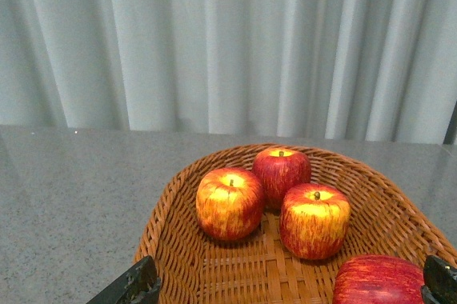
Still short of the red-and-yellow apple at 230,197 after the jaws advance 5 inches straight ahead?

Yes.

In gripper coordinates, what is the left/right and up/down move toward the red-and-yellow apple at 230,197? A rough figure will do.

Left by 3 centimetres / down by 8 centimetres.

